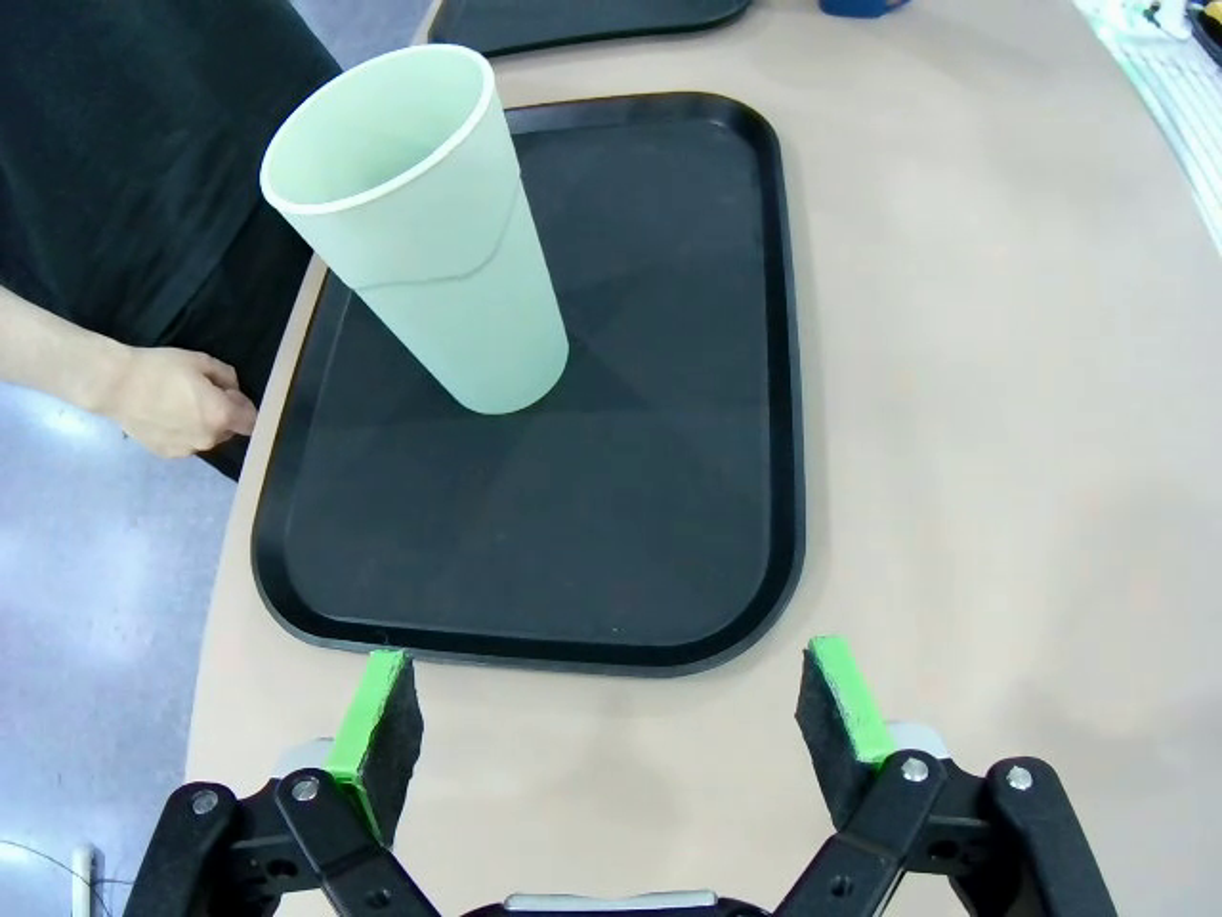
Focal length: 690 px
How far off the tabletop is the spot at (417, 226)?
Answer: The spot at (417, 226) is 14.2 centimetres above the tabletop.
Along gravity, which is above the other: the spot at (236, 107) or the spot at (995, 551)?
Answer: The one that's higher is the spot at (236, 107).
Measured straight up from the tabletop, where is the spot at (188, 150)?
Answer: Measured up from the tabletop, the spot at (188, 150) is at 5.6 centimetres.
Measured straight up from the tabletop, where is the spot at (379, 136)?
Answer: Measured up from the tabletop, the spot at (379, 136) is at 13.5 centimetres.
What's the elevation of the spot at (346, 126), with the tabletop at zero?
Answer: Relative to the tabletop, the height of the spot at (346, 126) is 14.7 centimetres.
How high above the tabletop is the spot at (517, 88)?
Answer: Relative to the tabletop, the height of the spot at (517, 88) is 0.0 centimetres.
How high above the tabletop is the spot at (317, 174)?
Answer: Measured up from the tabletop, the spot at (317, 174) is at 14.3 centimetres.
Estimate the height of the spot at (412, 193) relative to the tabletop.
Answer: Relative to the tabletop, the height of the spot at (412, 193) is 15.6 centimetres.
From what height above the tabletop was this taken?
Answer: The camera is 28.8 centimetres above the tabletop.
